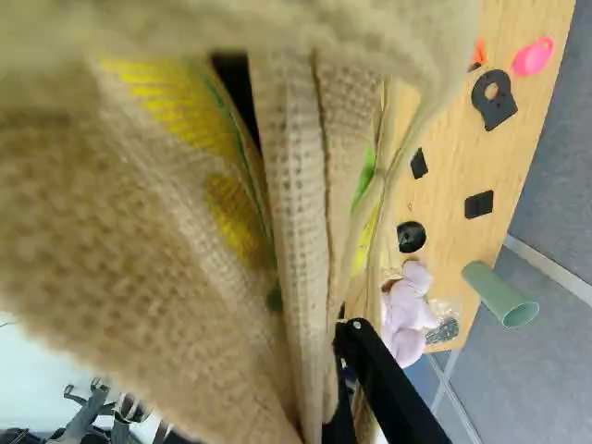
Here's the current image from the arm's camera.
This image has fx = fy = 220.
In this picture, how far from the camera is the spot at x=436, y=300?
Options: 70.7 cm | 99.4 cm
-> 70.7 cm
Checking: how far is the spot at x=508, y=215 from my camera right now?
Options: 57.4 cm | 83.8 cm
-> 57.4 cm
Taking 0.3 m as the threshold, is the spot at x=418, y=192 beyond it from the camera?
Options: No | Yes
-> Yes
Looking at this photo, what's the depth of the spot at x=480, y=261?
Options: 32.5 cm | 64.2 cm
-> 64.2 cm
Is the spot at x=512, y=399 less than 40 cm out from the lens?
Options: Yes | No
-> No
